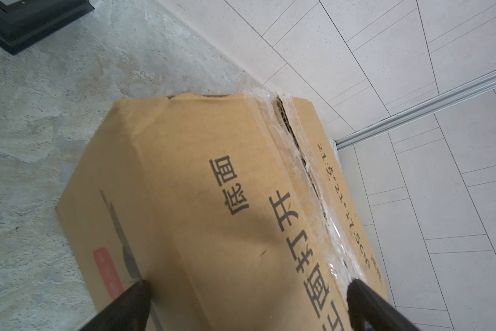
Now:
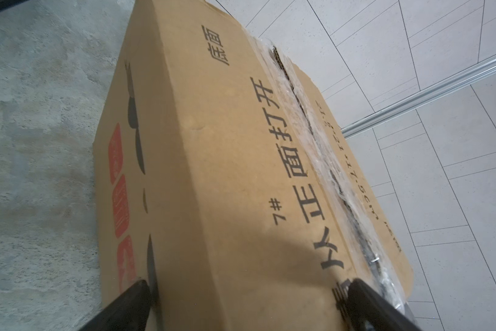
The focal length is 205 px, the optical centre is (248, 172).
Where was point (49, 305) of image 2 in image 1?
[91, 297]
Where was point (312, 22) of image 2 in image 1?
[328, 29]
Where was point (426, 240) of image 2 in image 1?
[441, 248]
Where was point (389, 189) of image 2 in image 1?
[403, 195]
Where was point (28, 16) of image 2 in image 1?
[71, 37]
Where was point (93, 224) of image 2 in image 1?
hidden
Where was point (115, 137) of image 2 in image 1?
hidden
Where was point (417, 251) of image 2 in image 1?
[431, 258]
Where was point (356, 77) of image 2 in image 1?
[372, 82]
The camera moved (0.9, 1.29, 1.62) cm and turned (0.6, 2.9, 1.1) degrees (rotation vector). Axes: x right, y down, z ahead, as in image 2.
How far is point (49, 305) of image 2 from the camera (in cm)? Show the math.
In image 1: (91, 297)
Lens distortion: small, but non-square pixels can throw off triangulation
Depth by eye ≈ 16.8 cm
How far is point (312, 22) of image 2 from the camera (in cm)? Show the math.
In image 1: (328, 29)
Lens distortion: small, but non-square pixels can throw off triangulation
Depth by eye ≈ 44.6 cm
